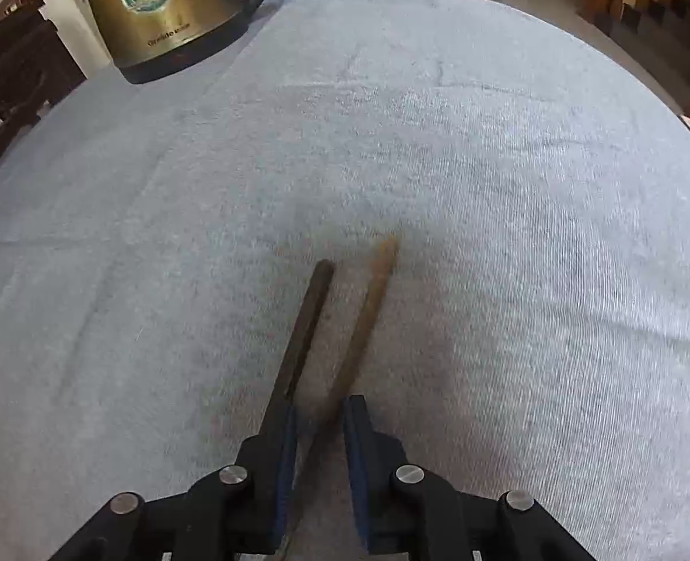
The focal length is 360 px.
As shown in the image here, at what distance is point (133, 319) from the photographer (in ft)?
0.482

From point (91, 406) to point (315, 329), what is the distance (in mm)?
112

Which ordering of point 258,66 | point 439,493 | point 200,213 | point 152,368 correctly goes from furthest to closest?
point 258,66, point 200,213, point 152,368, point 439,493

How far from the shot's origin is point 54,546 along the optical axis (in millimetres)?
93

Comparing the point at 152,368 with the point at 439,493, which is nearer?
the point at 439,493

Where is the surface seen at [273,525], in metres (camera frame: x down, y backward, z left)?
(0.048, -0.058, 0.013)

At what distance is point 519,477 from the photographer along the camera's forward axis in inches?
3.91

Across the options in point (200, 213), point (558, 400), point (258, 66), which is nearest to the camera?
point (558, 400)

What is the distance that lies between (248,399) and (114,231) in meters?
0.136

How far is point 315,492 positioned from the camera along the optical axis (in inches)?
4.15

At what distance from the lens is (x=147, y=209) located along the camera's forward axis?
18.2 centimetres

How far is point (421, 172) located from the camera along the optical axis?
16.7cm

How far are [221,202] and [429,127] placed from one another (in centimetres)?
11.9

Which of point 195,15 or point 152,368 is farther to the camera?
point 195,15

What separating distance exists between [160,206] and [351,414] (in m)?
0.155

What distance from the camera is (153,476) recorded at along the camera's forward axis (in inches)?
4.39

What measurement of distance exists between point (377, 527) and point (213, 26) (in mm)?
386

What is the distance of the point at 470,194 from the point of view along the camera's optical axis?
0.517ft

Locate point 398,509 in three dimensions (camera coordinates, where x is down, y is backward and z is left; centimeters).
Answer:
(4.6, -6.2, -1.2)

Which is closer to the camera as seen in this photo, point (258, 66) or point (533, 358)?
point (533, 358)

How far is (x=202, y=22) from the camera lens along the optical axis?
0.843 feet

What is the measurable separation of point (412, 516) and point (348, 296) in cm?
9.0

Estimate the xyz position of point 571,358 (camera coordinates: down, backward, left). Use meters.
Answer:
(0.028, -0.117, -0.089)
